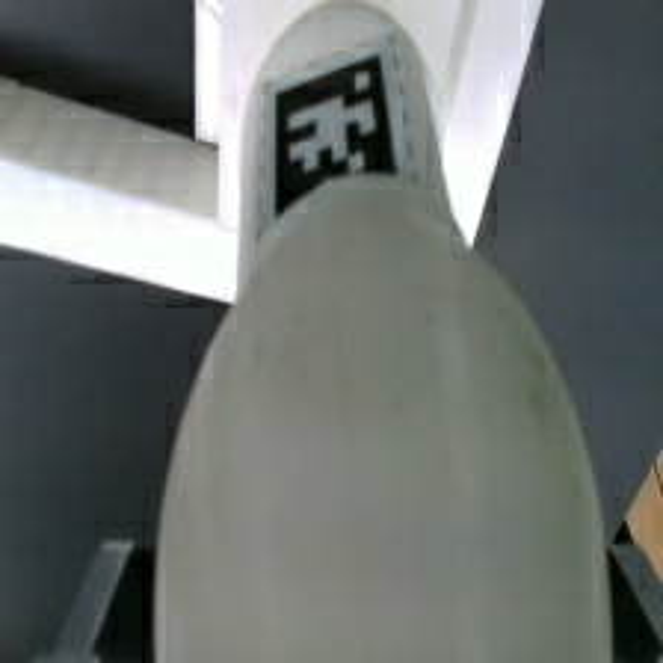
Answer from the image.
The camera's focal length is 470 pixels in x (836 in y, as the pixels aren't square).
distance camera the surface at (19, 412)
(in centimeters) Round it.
23 centimeters
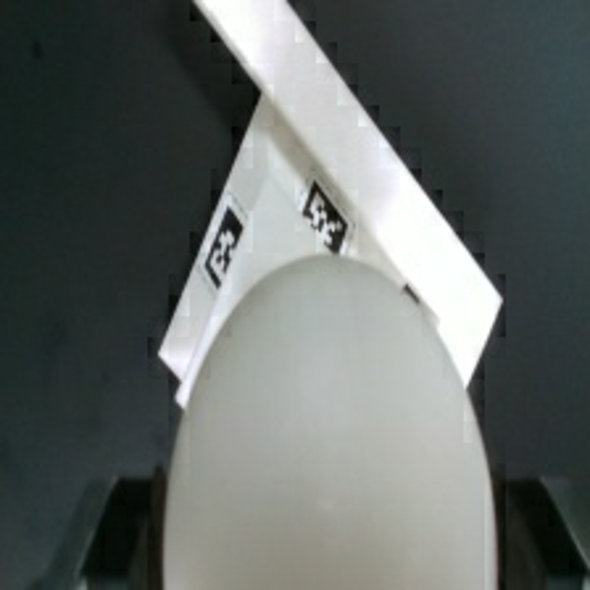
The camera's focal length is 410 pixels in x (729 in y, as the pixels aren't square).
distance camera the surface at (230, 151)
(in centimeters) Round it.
20 centimeters
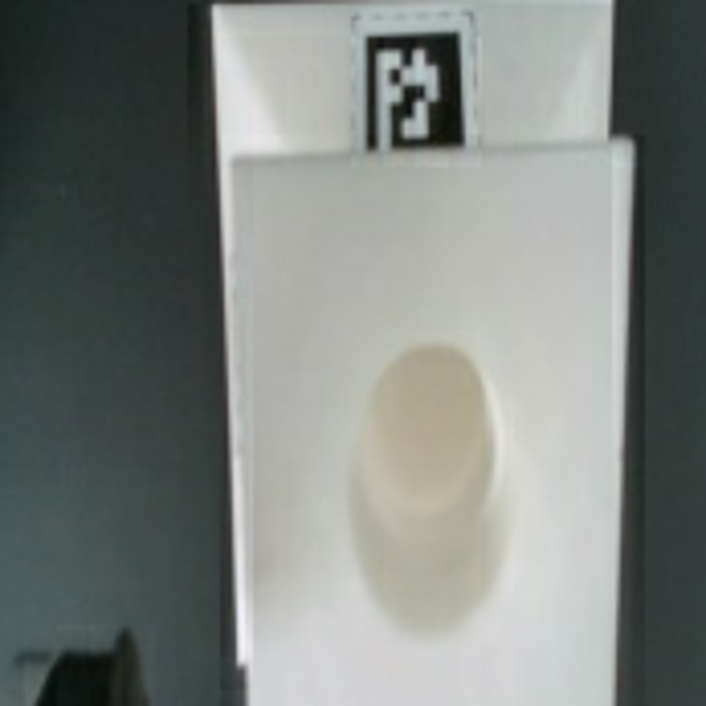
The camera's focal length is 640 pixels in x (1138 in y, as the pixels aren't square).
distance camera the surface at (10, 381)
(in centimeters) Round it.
16 centimeters
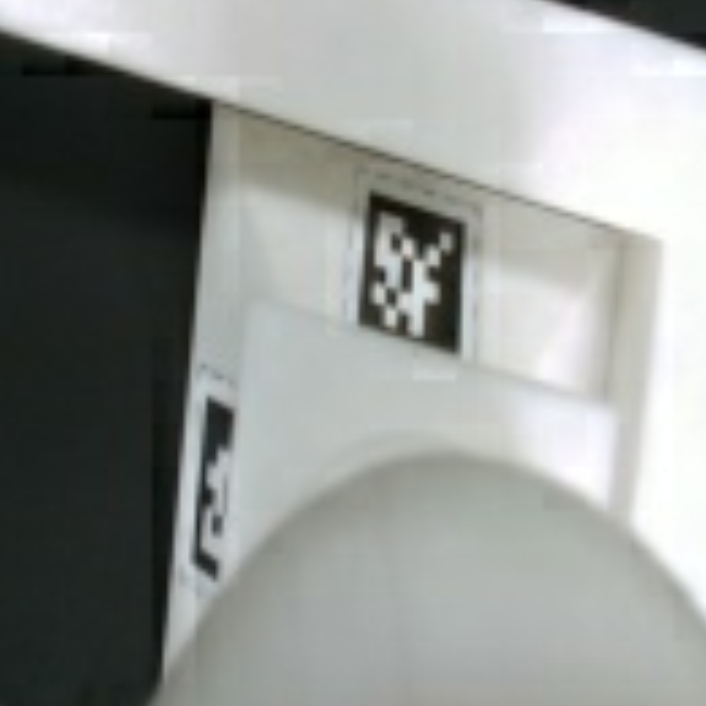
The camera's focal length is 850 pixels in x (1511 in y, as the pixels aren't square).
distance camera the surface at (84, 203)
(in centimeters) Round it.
18 centimeters
